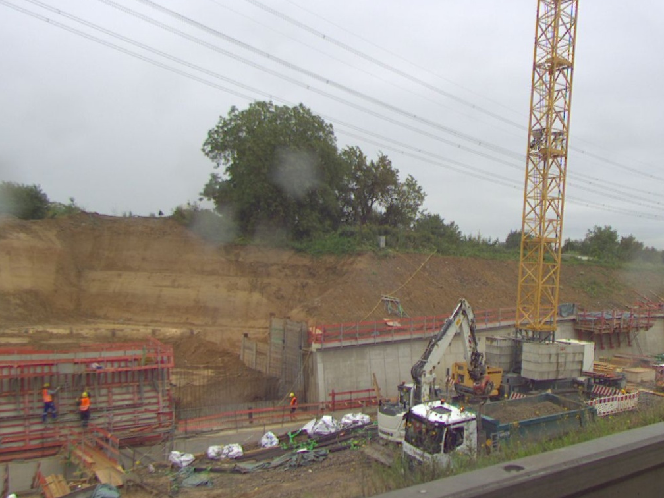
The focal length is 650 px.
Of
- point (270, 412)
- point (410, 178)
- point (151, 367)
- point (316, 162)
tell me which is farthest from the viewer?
point (410, 178)

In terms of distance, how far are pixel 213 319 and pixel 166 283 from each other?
6.24 metres

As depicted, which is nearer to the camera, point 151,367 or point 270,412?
point 151,367

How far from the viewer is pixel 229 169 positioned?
73.6 meters

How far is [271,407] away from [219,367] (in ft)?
41.0

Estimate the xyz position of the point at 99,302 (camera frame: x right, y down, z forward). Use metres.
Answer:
(-20.13, 4.50, 57.48)

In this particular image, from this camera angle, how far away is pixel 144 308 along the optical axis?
56935 millimetres

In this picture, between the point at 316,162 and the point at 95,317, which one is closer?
the point at 95,317

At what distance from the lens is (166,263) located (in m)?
61.3

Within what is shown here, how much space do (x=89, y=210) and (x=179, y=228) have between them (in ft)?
29.7

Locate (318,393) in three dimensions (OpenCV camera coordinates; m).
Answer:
(-0.83, 8.87, 41.27)

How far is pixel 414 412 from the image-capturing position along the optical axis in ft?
78.6

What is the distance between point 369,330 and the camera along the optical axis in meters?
46.8

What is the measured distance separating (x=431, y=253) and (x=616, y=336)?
66.6ft

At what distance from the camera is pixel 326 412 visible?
4046cm

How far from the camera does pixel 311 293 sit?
5805cm

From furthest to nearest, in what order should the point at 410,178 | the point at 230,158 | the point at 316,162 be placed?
the point at 410,178 → the point at 230,158 → the point at 316,162

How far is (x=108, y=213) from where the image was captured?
6626cm

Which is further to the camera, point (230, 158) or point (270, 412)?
point (230, 158)

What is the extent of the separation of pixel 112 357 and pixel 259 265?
95.3 feet

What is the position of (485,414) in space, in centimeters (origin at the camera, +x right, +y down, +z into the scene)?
(588, 604, 2440)

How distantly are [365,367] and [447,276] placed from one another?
64.6ft

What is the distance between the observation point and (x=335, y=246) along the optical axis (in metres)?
61.9
